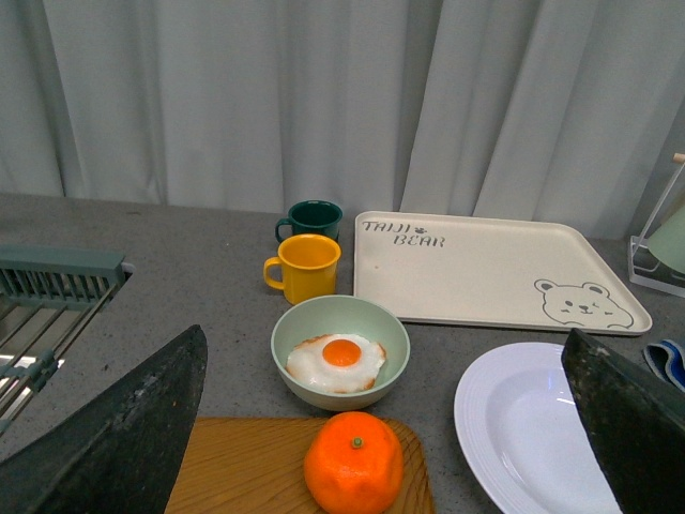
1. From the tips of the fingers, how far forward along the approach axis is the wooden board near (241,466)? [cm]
13.7
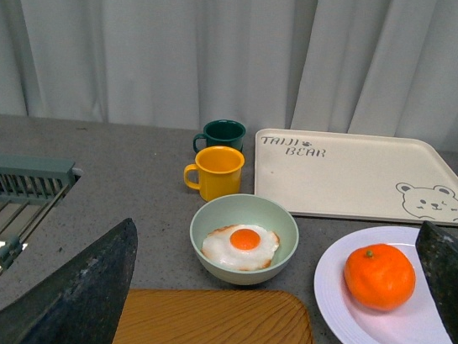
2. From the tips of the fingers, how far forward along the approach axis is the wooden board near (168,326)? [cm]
13.9
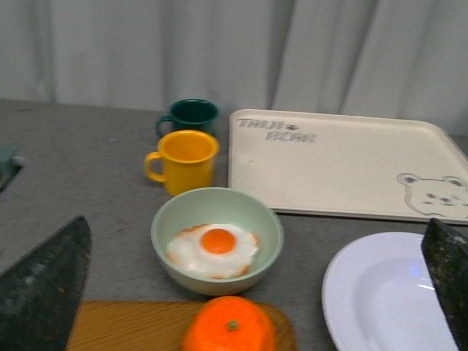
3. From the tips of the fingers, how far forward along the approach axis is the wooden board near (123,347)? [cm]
13.7
